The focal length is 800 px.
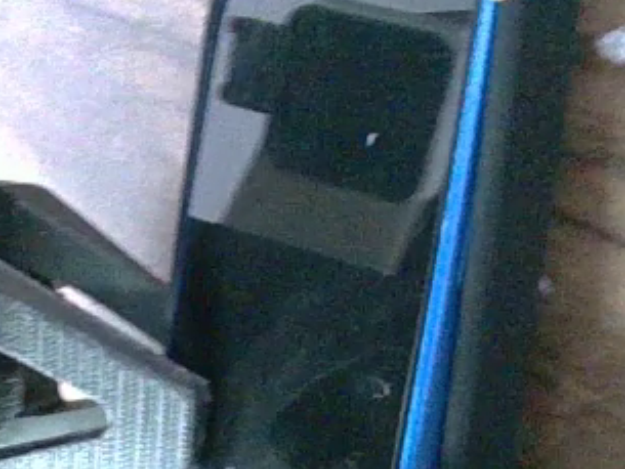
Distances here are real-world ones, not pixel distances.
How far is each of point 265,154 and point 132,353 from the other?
39 millimetres

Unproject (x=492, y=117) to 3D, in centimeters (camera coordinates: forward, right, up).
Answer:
(9.3, 2.0, 1.3)

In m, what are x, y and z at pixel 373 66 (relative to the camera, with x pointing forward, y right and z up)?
(0.108, 0.008, 0.022)

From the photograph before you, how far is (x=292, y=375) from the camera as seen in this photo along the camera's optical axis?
0.117m

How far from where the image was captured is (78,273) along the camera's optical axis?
165mm

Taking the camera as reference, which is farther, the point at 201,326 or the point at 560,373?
the point at 201,326

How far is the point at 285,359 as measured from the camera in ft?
0.391

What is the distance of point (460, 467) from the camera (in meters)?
0.092

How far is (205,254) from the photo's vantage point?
144mm

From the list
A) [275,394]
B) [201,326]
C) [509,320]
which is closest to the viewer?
[509,320]

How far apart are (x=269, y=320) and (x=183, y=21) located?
0.088m

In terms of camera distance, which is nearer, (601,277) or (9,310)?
(601,277)

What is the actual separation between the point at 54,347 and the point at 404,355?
0.201 ft

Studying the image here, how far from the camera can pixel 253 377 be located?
12.8 centimetres

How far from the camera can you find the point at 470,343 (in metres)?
0.092

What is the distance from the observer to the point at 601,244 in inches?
4.02

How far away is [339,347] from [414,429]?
18 mm

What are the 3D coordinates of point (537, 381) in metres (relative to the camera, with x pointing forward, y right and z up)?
(0.109, 0.030, -0.020)

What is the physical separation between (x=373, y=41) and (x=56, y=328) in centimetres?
6.6

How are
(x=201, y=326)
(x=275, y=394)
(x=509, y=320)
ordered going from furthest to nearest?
(x=201, y=326) → (x=275, y=394) → (x=509, y=320)

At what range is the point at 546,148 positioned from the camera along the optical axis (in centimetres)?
9.7
